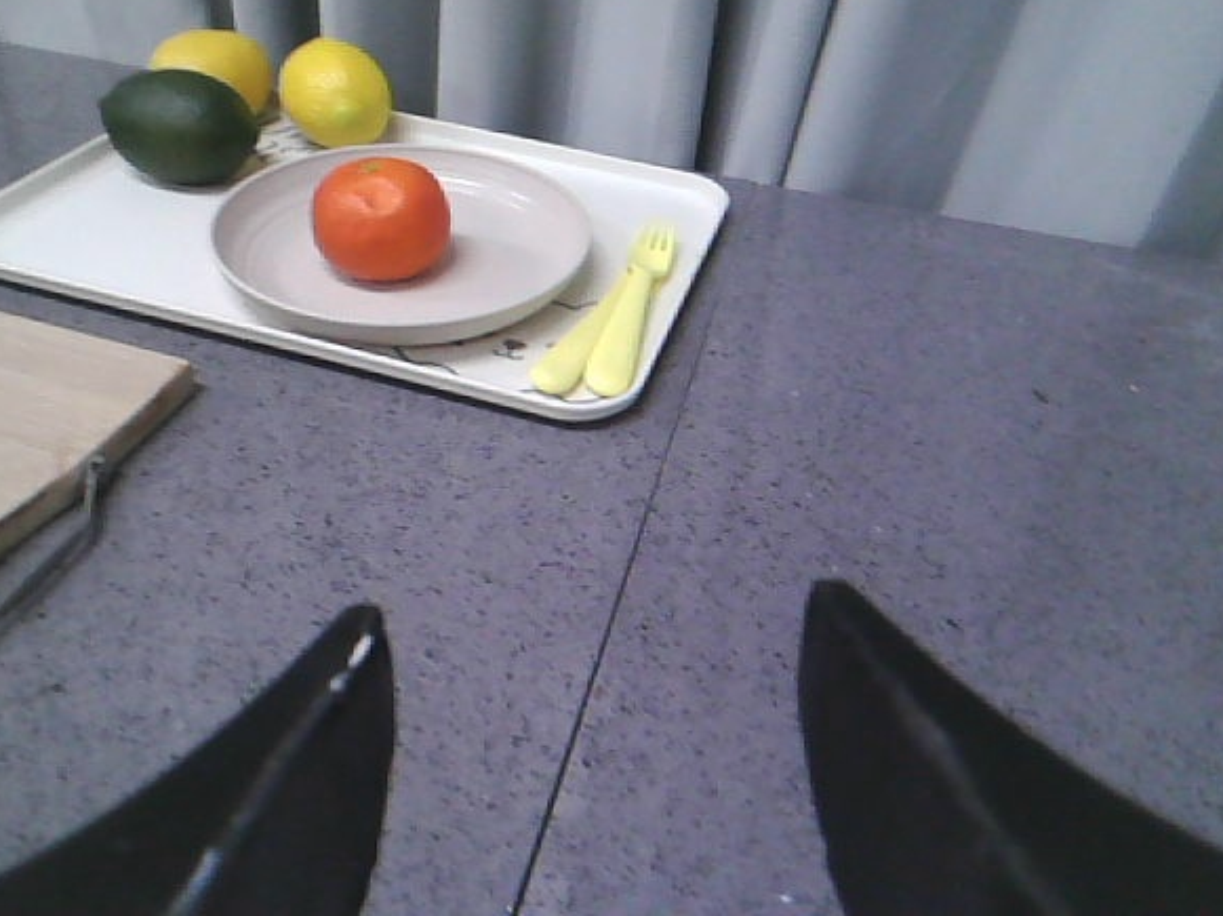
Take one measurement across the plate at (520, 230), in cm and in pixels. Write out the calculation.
Real span: about 19.2 cm
Edges: (213, 245), (590, 245)
Span in the image = 590 - 213 = 377 px
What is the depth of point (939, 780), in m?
0.076
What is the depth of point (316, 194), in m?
0.520
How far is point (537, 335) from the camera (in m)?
0.523
